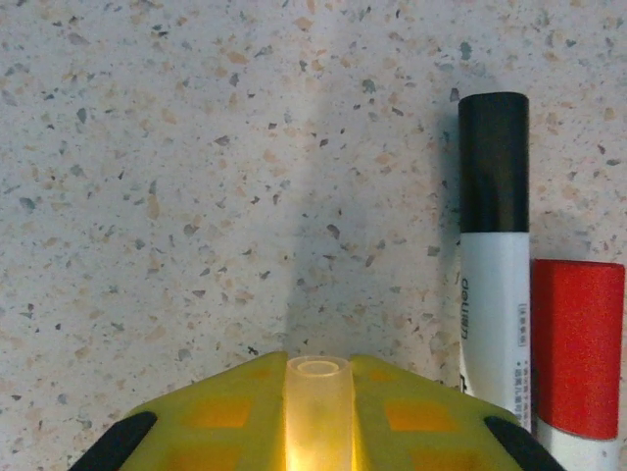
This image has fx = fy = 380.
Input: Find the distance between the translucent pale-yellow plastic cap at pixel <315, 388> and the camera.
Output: 8.2cm
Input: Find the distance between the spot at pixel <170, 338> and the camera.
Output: 9.5cm
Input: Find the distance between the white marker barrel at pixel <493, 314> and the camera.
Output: 8.3cm
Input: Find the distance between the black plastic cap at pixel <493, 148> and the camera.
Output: 8.3cm
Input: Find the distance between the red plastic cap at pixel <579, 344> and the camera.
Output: 8.4cm
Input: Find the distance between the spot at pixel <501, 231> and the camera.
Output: 8.3cm
